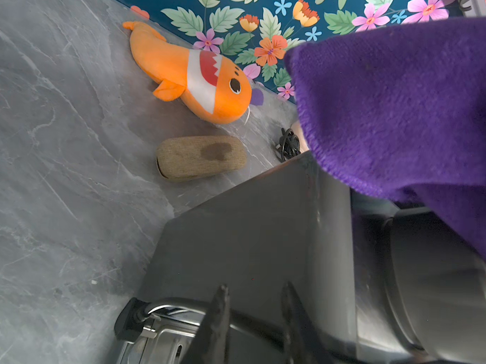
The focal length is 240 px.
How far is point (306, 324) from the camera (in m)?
0.071
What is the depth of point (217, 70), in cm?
36.2
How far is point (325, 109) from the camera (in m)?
0.099
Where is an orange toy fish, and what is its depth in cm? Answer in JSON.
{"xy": [195, 75], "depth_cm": 35.3}
